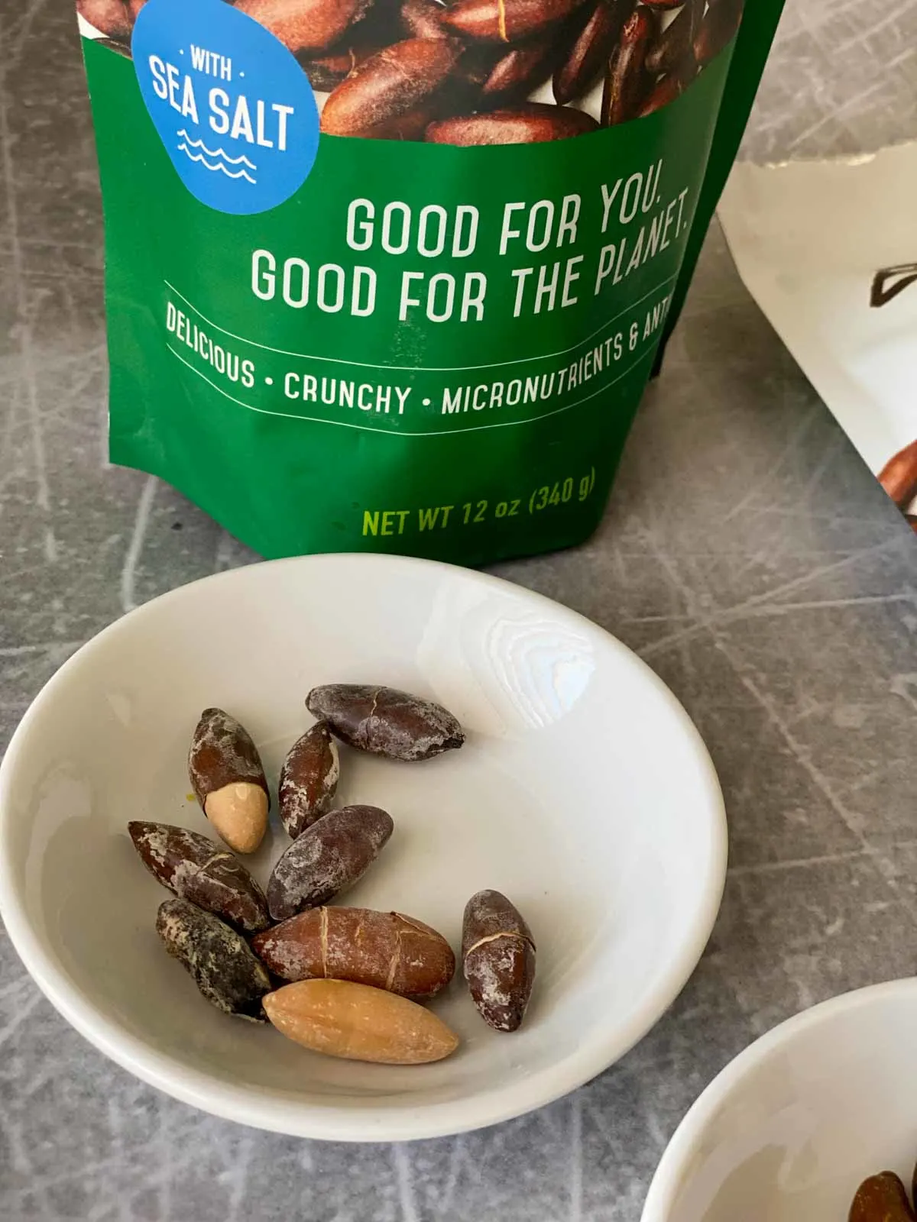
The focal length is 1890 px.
Find the difference in distance from the camera, the spot at pixel (818, 737) versus the brown nut with white speckles at (360, 950). Give it in centimetres. Tell me briefly. Answer: Estimated 6.5 centimeters.
If you stretched a string from the brown nut with white speckles at (360, 950) straight to the spot at pixel (818, 737), how long would it be (centimetres)? Tell me briefly. Answer: Approximately 11.0 centimeters.
Let me know whether the spot at pixel (327, 265) is farther from the camera than 20 centimeters. True or false? Answer: true
Along the viewing direction, how far away is the spot at pixel (370, 166) (centimetres)? Answer in a sentence. Answer: The spot at pixel (370, 166) sits about 31.1 centimeters away.
How far does the camera sit from the spot at pixel (605, 889) (centimetres)? Tell me briefly. Answer: Looks like 31.6 centimeters.
